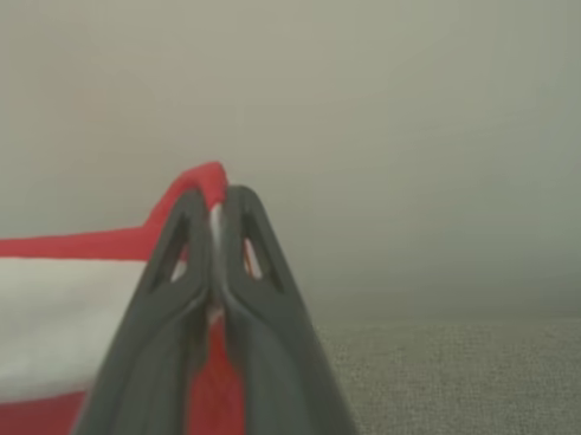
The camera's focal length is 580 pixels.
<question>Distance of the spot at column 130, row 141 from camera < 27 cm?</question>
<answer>No</answer>
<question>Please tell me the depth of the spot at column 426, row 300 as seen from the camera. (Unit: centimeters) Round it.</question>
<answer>Roughly 44 cm from the viewpoint.</answer>
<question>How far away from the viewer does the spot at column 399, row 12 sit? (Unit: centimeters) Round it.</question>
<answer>I'd estimate 33 cm.</answer>
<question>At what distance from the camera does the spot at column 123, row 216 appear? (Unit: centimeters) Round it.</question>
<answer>About 44 cm.</answer>
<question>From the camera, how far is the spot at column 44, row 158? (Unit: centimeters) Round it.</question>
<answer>Estimated at 42 cm.</answer>
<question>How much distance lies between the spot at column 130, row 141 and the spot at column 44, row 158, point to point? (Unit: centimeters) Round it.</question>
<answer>Approximately 7 cm.</answer>
